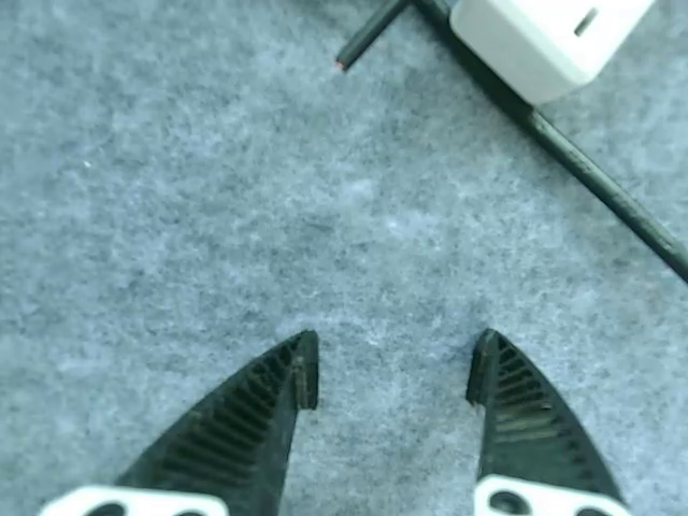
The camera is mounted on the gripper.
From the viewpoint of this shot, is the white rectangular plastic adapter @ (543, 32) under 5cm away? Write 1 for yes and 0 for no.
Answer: 0
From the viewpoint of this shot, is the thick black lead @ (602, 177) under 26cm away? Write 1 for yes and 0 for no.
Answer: 1
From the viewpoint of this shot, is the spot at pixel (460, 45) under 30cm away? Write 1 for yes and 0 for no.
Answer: 1
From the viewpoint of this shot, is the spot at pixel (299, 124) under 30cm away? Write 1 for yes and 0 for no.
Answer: 1
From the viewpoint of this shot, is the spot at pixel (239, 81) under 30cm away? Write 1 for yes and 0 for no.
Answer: 1
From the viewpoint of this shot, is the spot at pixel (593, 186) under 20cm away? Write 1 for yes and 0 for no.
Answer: 1
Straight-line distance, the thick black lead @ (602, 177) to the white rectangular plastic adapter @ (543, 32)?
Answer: 5cm
